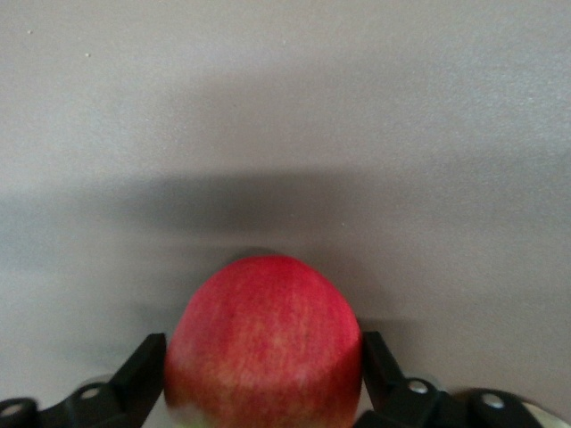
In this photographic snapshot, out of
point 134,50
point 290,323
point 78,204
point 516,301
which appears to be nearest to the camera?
point 290,323

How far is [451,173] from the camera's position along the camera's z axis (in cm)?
14.8

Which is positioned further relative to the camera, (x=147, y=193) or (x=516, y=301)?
(x=147, y=193)

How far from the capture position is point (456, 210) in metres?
0.150

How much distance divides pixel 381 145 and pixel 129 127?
12.8 cm

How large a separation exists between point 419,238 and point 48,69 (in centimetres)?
21.2

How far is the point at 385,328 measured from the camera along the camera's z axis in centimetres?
16.5

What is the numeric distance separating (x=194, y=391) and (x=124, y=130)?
0.444ft

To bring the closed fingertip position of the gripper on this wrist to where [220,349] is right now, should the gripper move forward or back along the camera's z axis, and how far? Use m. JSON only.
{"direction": "back", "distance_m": 0.048}

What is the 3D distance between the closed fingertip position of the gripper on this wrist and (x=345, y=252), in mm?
57

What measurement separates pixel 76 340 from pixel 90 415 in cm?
14.2

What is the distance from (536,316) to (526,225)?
0.134 feet

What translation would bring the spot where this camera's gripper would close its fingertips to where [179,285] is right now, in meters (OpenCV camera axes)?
(-0.048, -0.021, 0.025)

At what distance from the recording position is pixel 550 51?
133mm

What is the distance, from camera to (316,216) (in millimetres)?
164

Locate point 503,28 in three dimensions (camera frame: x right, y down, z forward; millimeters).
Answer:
(85, -74, 135)

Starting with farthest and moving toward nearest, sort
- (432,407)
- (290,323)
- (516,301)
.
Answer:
1. (516,301)
2. (290,323)
3. (432,407)

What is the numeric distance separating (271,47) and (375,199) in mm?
85

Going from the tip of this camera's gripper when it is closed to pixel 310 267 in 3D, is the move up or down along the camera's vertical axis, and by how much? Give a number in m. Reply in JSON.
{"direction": "up", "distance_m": 0.034}

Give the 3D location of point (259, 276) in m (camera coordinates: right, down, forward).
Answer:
(-0.011, 0.024, 0.136)

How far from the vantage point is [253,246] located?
0.174 metres

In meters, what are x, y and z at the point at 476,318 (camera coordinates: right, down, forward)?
(0.086, 0.047, 0.155)

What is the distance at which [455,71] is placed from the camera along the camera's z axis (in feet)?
0.465

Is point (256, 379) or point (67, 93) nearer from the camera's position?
point (256, 379)

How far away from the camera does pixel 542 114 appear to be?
13.6 cm

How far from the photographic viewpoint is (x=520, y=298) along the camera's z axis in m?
0.149
